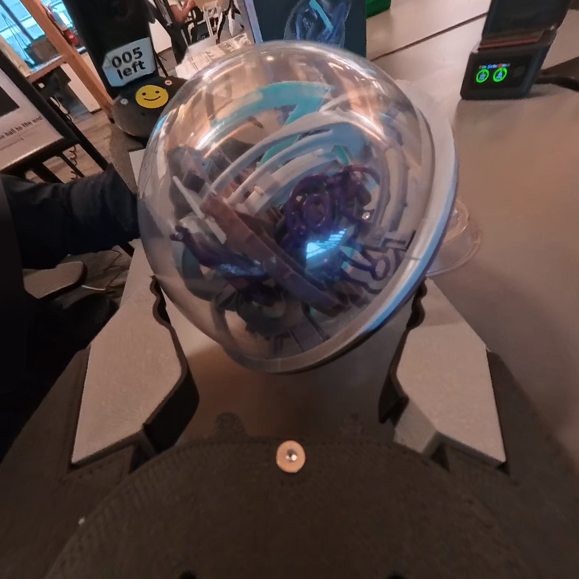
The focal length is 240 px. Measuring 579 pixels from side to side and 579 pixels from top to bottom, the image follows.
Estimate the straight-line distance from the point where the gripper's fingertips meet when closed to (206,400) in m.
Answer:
0.129

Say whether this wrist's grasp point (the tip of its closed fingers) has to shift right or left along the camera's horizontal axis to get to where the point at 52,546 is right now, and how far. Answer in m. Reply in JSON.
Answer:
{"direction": "left", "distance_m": 0.040}

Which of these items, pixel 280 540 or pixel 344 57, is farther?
pixel 344 57

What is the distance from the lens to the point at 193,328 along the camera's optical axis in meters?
0.238

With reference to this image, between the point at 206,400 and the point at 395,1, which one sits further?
the point at 395,1

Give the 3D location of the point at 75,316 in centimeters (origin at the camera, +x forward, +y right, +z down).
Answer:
(129.7, -114.4, 14.6)

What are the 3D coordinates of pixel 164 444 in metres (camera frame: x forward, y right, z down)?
(0.063, -0.032, 0.040)

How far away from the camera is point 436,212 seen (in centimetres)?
8.3

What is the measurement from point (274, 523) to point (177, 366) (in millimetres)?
47

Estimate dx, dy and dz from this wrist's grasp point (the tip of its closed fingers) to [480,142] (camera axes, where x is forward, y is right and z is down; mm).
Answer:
(127, 220, -155)

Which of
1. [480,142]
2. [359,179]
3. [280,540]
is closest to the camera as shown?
[280,540]

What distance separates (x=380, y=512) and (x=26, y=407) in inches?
16.29

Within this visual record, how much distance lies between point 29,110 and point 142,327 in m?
0.766

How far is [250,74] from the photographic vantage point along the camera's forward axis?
0.100m

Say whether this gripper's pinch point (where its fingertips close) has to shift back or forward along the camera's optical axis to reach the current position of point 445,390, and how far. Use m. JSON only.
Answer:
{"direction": "back", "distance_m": 0.085}

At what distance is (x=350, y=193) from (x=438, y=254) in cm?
16.2

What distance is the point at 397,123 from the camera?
0.092m

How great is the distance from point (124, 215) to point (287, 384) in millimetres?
324

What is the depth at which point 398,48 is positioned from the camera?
496 millimetres

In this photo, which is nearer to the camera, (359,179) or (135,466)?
(135,466)

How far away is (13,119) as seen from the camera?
0.509 meters

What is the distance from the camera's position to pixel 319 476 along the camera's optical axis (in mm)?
47

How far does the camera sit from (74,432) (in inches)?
2.25

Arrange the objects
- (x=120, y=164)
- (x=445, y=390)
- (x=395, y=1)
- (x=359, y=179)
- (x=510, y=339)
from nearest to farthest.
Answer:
(x=445, y=390) < (x=359, y=179) < (x=510, y=339) < (x=120, y=164) < (x=395, y=1)

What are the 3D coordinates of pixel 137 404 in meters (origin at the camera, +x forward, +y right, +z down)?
(0.063, -0.039, 0.030)

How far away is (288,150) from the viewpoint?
9.1 centimetres

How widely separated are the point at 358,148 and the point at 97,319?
157.2 cm
